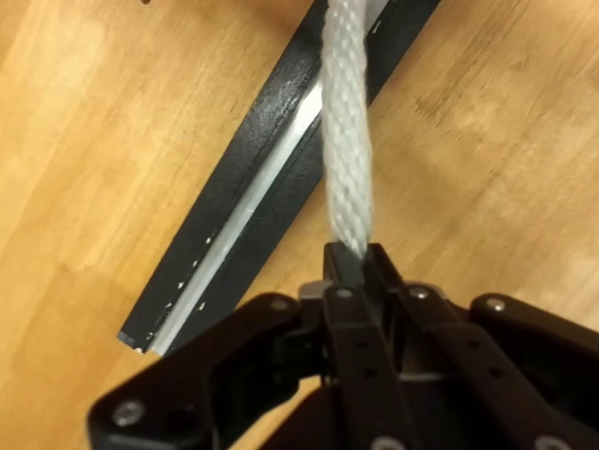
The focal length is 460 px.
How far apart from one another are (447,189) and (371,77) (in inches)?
4.56

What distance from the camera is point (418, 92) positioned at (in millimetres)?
352

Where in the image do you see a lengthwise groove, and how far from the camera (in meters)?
(241, 215), 0.332 meters

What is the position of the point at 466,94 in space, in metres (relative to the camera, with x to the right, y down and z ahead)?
(0.123, -0.097, 0.348)

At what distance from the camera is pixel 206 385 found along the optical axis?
3.55 inches

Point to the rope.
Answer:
(346,125)

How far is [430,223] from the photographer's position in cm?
37.1

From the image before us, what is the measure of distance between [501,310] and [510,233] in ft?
0.883

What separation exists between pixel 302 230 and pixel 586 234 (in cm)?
21.5

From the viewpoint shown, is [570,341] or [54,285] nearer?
[570,341]

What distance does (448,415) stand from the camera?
8.7cm

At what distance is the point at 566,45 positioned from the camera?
33.3cm

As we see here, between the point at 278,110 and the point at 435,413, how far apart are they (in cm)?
25.4

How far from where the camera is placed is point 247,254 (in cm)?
33.7

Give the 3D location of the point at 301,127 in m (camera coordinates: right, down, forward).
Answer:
(0.001, -0.066, 0.314)

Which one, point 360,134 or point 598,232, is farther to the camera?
point 598,232

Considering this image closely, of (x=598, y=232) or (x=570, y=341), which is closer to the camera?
(x=570, y=341)

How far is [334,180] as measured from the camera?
0.169 meters

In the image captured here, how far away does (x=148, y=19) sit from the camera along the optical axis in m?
0.367
